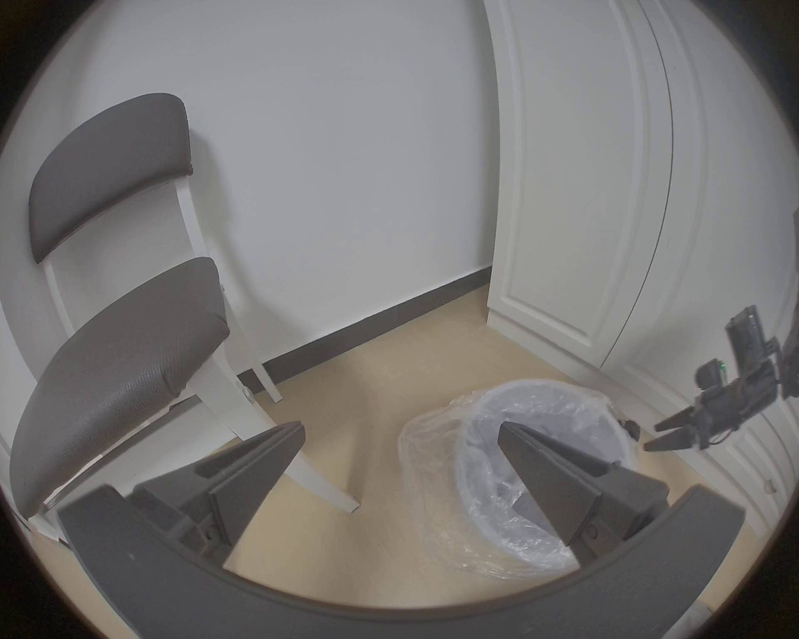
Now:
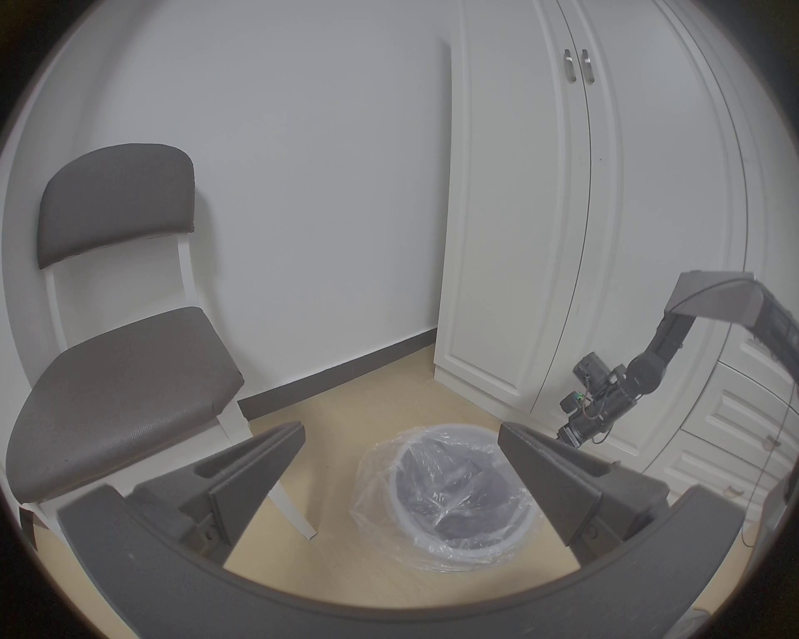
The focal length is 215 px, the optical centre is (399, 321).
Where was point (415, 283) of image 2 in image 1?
[462, 215]
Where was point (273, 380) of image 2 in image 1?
[307, 334]
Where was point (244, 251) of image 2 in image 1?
[257, 189]
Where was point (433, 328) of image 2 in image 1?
[486, 268]
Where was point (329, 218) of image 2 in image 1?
[354, 139]
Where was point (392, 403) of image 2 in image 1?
[442, 353]
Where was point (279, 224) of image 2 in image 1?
[295, 152]
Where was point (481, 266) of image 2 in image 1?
[548, 185]
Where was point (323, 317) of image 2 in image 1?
[359, 257]
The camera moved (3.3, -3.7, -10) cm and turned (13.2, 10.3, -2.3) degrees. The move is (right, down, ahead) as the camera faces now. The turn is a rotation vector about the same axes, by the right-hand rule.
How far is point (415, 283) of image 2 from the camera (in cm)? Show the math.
In image 1: (462, 215)
Lens distortion: too large to triangulate
Estimated depth ≈ 93.4 cm
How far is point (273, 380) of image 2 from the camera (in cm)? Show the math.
In image 1: (307, 334)
Lens distortion: too large to triangulate
Estimated depth ≈ 63.0 cm
